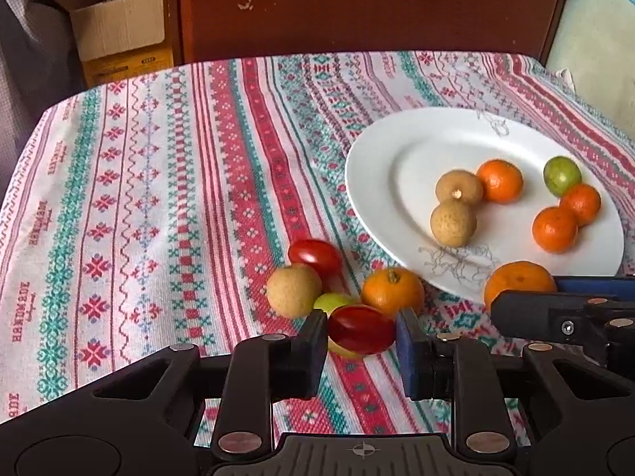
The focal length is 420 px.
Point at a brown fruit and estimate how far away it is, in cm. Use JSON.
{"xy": [454, 223], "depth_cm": 23.5}
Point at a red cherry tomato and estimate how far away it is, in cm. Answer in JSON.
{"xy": [359, 328], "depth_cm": 14.2}
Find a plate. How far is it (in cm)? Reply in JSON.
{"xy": [397, 162], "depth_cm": 29.9}
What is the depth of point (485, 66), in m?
0.450
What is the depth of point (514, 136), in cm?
34.0
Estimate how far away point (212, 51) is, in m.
0.369
